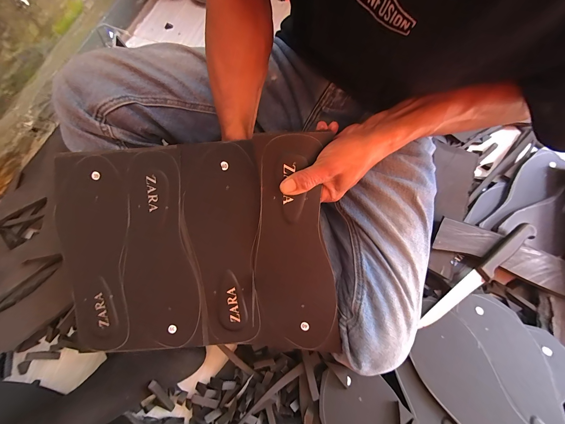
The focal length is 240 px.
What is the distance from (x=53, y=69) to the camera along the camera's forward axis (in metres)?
0.488

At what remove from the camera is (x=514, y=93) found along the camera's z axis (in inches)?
9.75

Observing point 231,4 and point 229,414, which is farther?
point 229,414

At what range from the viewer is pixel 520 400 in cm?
31.1

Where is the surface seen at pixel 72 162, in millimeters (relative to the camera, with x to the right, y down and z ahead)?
(-271, -64, 309)

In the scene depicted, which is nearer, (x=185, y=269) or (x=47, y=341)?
(x=185, y=269)

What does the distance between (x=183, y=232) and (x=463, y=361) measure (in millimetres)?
418

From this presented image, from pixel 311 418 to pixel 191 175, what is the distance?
0.347 m

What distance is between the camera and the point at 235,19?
26.0 centimetres

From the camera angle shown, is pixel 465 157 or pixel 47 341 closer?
pixel 47 341

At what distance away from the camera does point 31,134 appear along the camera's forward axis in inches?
18.48

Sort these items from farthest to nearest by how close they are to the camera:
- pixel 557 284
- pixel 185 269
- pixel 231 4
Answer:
1. pixel 557 284
2. pixel 185 269
3. pixel 231 4

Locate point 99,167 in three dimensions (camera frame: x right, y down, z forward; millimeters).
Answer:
(-235, -58, 307)

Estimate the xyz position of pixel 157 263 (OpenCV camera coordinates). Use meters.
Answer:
(-0.162, 0.067, 0.311)

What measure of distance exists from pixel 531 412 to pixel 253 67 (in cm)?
55.2

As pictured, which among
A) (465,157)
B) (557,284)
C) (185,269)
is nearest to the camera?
(185,269)

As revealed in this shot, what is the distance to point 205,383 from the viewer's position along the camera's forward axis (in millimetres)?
362

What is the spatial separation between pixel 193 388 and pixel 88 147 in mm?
376

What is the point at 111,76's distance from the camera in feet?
0.992

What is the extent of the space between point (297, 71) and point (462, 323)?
451 millimetres

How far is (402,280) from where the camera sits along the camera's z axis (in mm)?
286

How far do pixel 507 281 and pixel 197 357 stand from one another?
536mm

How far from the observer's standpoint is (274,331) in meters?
0.303
